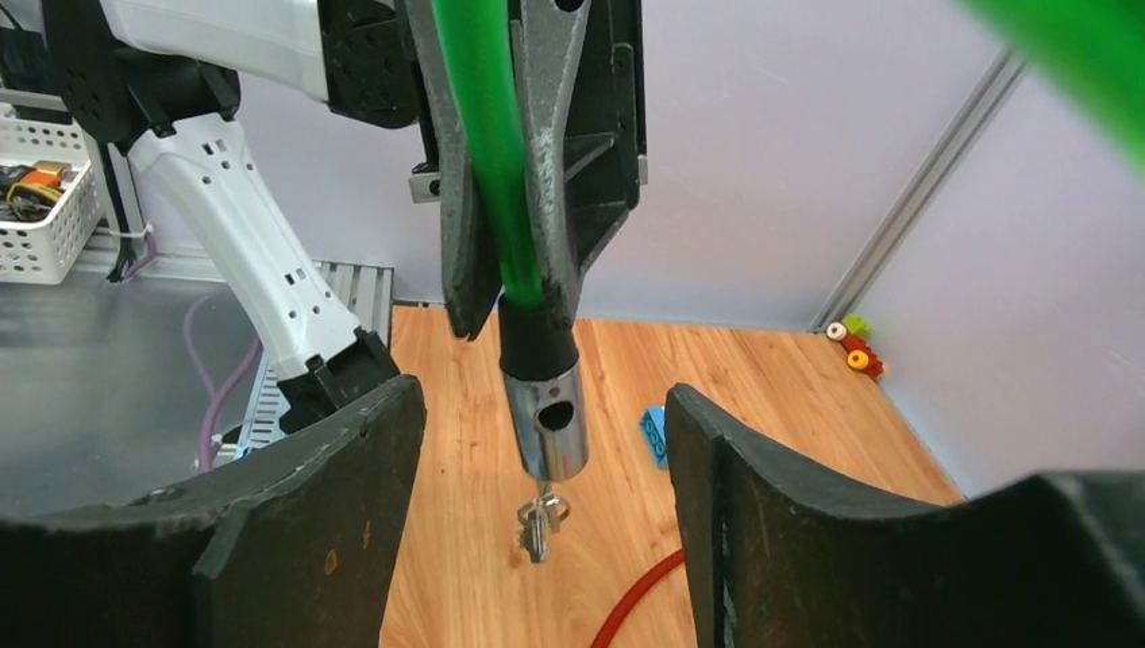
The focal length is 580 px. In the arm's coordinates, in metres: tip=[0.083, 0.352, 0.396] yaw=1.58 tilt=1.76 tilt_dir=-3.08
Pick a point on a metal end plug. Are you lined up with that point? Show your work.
Metal end plug: pixel (547, 417)
Spot straight below the gripper: (543, 390)
Error right in the image: about 0.003 m
Error up in the image: about 0.000 m
Image right, in the arm's axes = (cos(yaw), sin(yaw)) = (cos(1.58), sin(1.58)) = (-0.009, 1.000)
Image up, in the arm's axes = (-sin(yaw), cos(yaw)) = (-1.000, -0.009)
Move = error right * image right + error up * image up = 0.003 * (-0.009, 1.000) + 0.000 * (-1.000, -0.009) = (0.000, 0.003) m
Target = tip + move = (0.083, 0.352) + (0.000, 0.003) = (0.083, 0.355) m
Distance to move = sqrt(0.000^2 + 0.003^2) = 0.003 m
Lined up (within 0.02 m)? 0.003 < 0.02, so yes
